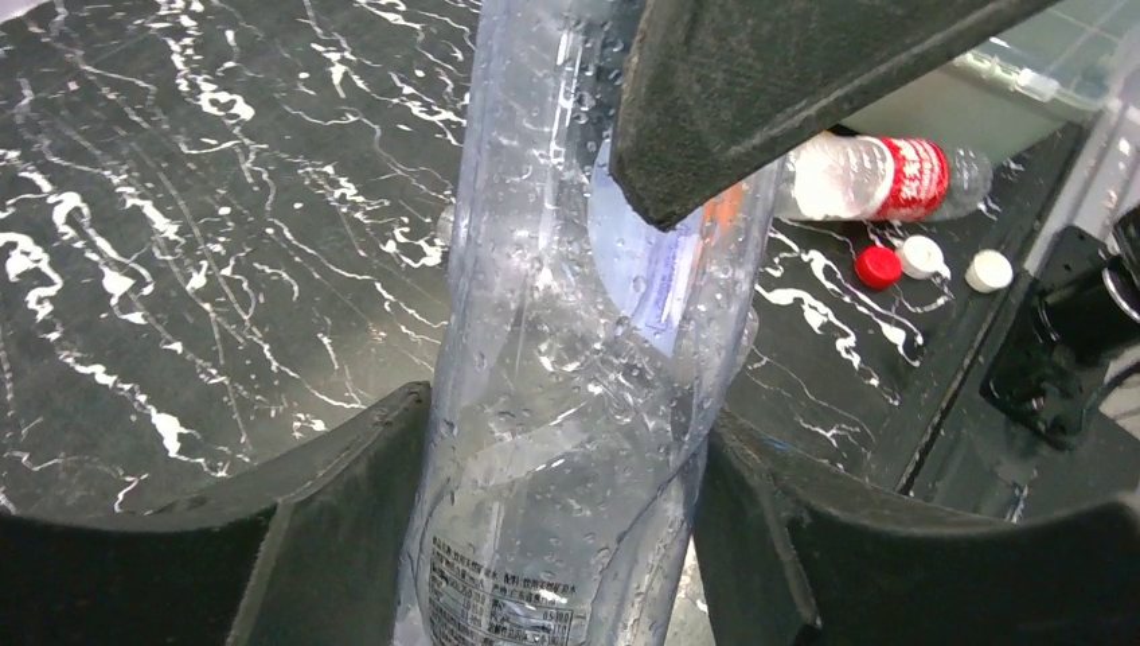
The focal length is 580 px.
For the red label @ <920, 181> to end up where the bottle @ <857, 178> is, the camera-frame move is 47 millimetres to the left, 2 millimetres up and 0 millimetres back.
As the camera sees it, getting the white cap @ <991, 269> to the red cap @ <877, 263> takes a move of 107 millimetres to the left, 2 millimetres up and 25 millimetres back.
